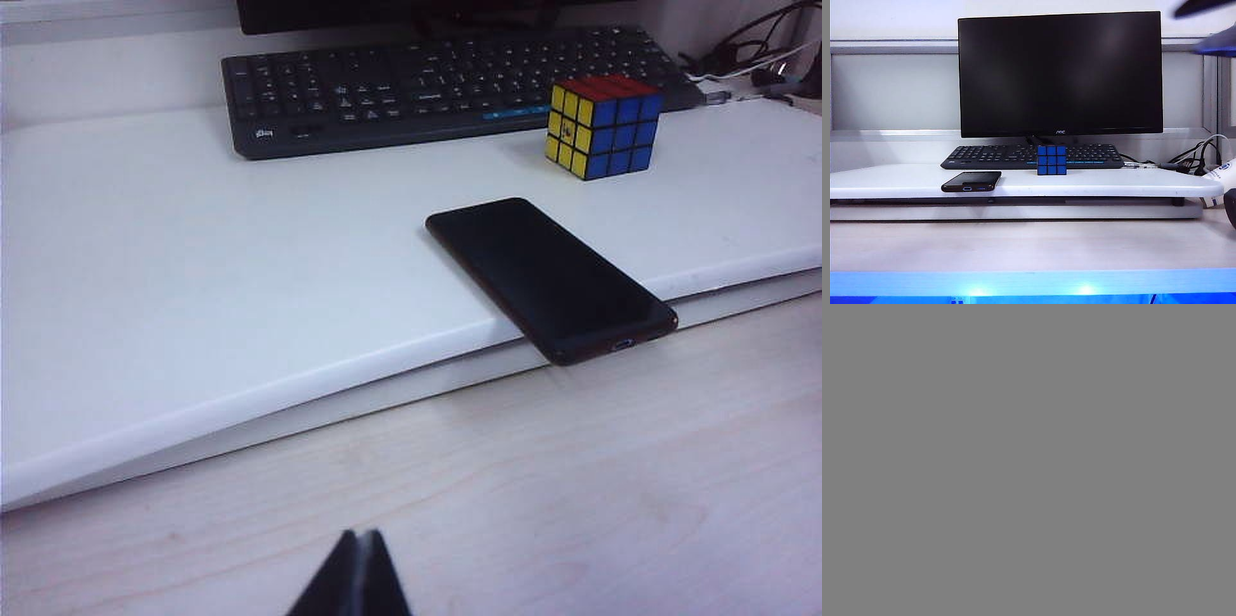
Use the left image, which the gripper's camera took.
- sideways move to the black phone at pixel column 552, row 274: 7.8 centimetres to the right.
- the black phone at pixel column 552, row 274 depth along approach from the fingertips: 22.1 centimetres.
